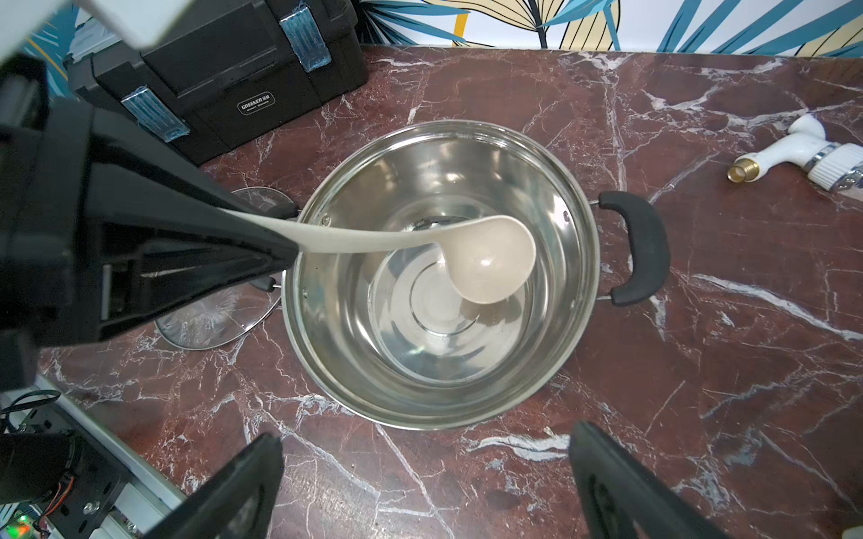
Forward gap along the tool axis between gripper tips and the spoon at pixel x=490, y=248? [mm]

Depth-wise, along the approach, the spoon at pixel x=490, y=248 lies in front of the fingers by 201 mm.

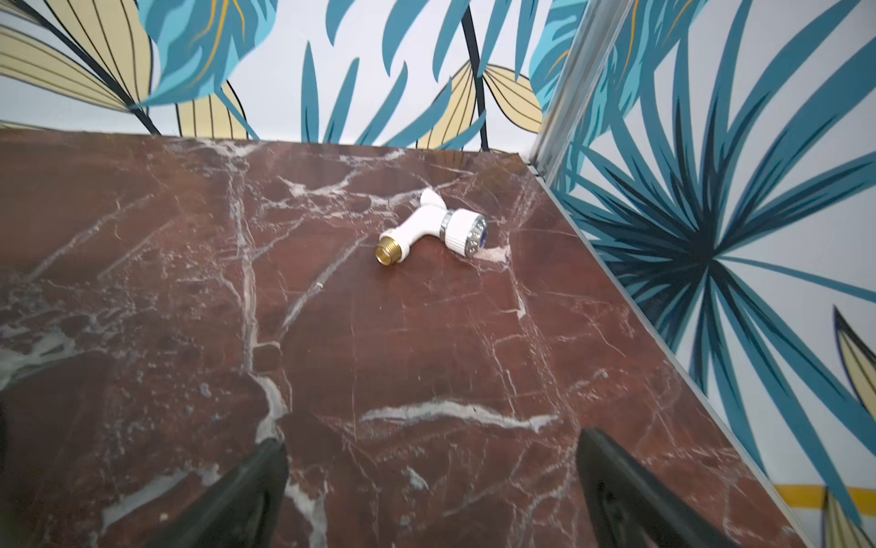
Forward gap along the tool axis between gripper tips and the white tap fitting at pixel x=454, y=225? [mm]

Depth-wise, along the approach, the white tap fitting at pixel x=454, y=225 lies in front of the fingers by 202 mm.

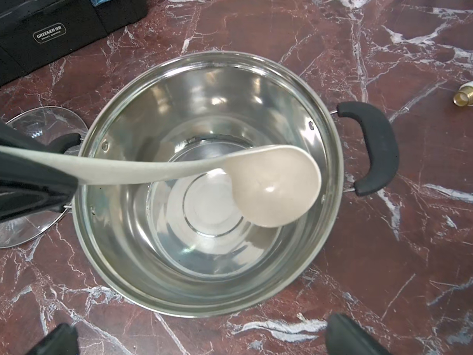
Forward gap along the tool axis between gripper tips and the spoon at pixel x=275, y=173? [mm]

Depth-wise, along the approach, the spoon at pixel x=275, y=173 lies in front of the fingers by 164 mm.

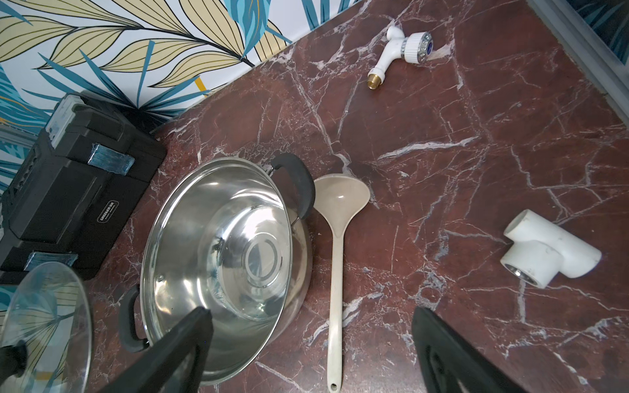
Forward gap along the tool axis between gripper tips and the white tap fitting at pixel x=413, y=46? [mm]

Depth-wise, along the approach, the white tap fitting at pixel x=413, y=46 lies in front of the fingers by 328 mm.

